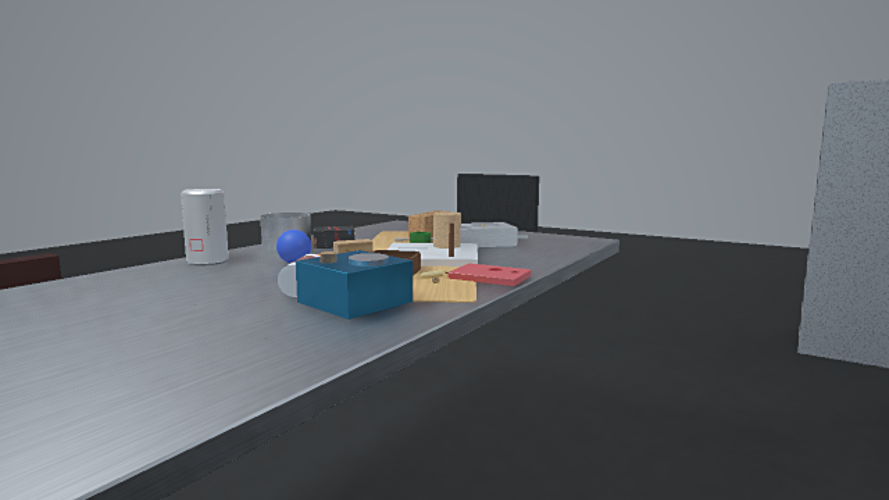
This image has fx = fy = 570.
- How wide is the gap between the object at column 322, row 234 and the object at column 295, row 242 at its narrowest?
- approx. 10.8cm
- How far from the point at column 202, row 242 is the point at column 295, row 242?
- approx. 15.1cm
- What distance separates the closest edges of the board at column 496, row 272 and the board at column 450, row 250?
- approx. 2.0cm
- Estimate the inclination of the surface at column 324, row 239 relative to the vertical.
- approx. 0 degrees
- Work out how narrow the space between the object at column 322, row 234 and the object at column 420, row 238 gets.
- approx. 11.1cm
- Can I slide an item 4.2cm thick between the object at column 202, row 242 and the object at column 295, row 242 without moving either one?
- yes
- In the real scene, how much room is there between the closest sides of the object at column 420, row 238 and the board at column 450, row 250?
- approx. 5.1cm
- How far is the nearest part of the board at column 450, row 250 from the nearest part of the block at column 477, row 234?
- approx. 0.9cm
